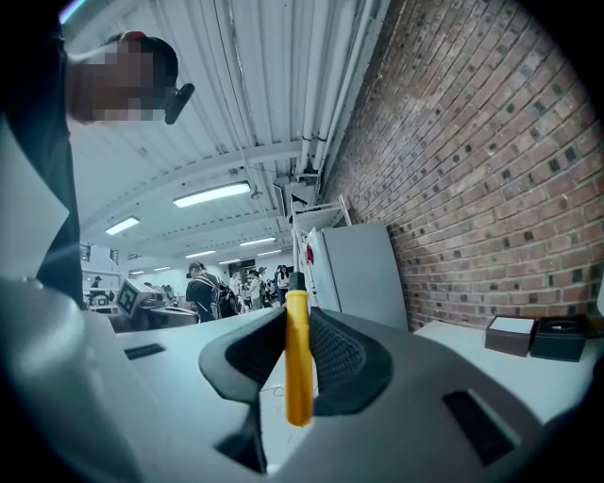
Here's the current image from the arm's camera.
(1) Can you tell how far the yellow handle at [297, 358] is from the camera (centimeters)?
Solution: 8.5 cm.
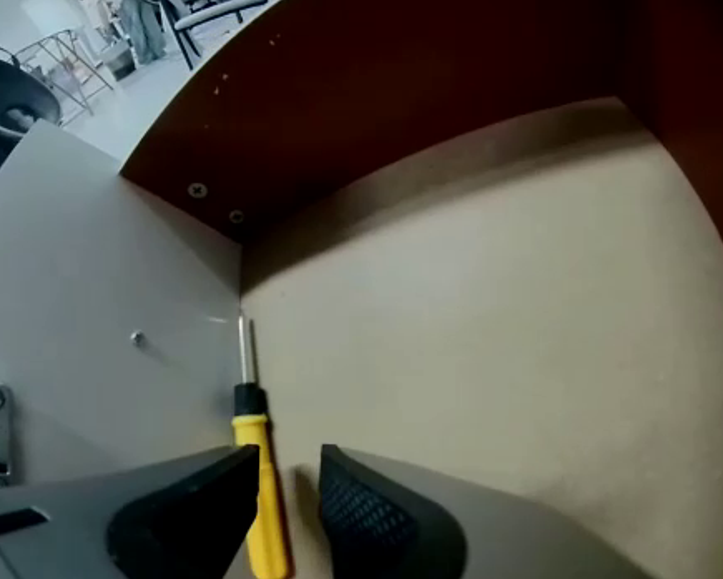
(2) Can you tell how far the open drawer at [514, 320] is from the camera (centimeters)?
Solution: 8.3 cm.
